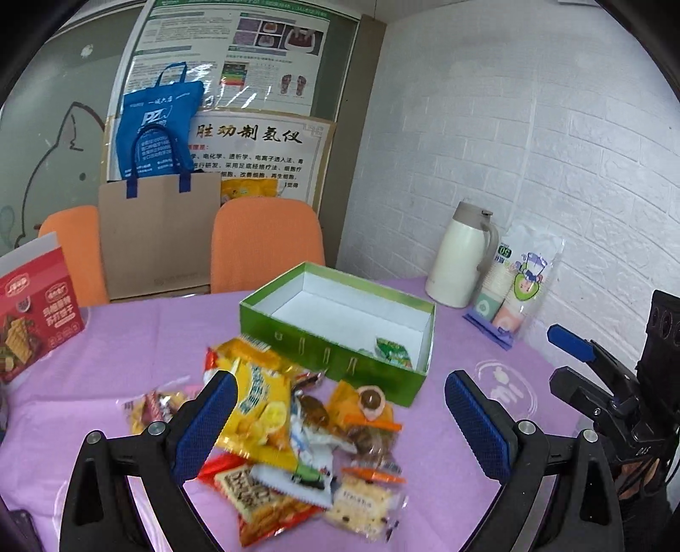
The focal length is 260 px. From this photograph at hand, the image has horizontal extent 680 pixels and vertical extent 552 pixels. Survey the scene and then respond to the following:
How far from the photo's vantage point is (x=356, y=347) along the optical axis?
0.431 m

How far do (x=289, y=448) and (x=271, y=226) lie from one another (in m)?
0.677

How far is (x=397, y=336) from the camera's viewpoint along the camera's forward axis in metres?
0.479

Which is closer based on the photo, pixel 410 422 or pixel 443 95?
pixel 410 422

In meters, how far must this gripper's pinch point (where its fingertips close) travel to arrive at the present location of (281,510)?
0.155

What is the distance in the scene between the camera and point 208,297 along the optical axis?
1.554ft

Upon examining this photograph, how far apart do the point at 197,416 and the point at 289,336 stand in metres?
0.276

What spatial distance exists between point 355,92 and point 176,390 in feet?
3.997

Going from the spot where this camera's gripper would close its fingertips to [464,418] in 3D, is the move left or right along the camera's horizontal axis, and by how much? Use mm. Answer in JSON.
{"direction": "right", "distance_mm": 49}

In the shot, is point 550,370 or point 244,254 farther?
point 244,254

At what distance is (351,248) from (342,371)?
2.991ft

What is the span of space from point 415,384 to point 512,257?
387 millimetres

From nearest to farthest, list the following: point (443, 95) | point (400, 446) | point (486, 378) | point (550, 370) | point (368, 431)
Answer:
1. point (368, 431)
2. point (400, 446)
3. point (486, 378)
4. point (550, 370)
5. point (443, 95)

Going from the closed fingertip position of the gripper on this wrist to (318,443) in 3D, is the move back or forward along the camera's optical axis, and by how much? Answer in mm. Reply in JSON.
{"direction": "forward", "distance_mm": 100}

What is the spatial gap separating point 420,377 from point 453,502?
0.163 meters

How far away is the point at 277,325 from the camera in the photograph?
348mm

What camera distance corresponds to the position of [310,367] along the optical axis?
36.1cm

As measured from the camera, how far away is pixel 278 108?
0.809 meters

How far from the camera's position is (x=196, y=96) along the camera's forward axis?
0.579 m

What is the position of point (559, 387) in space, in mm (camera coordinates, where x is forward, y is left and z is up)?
(106, -127, -51)

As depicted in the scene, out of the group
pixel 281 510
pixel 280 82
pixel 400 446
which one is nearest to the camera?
pixel 281 510

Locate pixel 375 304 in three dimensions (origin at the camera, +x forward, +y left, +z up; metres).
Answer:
(0.516, -0.067, -0.012)

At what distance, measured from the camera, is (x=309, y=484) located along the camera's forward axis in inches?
7.40

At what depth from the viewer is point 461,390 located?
0.307 feet

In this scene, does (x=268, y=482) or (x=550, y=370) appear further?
(x=550, y=370)

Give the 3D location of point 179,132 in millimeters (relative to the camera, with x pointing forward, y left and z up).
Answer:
(588, 513, 526)

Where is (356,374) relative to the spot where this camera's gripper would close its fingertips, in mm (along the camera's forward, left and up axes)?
(203, -20, -64)
